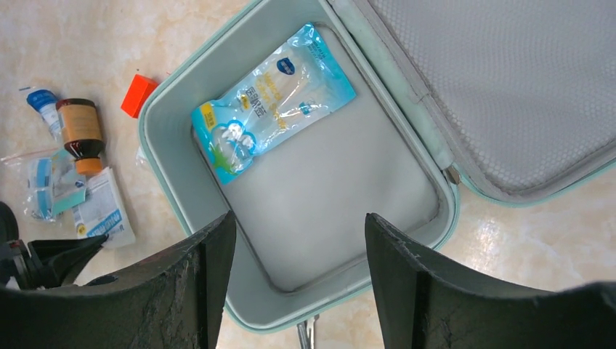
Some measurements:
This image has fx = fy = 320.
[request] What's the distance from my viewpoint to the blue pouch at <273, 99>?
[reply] 33.0 centimeters
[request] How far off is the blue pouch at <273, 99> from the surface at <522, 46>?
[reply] 21.8 centimeters
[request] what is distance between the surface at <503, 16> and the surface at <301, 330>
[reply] 34.8 centimeters
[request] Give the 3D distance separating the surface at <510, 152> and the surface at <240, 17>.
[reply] 24.0 centimeters
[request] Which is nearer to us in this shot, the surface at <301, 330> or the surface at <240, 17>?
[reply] the surface at <240, 17>
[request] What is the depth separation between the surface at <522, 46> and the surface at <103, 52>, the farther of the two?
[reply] 22.3 centimeters
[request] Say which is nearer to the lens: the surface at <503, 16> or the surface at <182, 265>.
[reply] the surface at <182, 265>
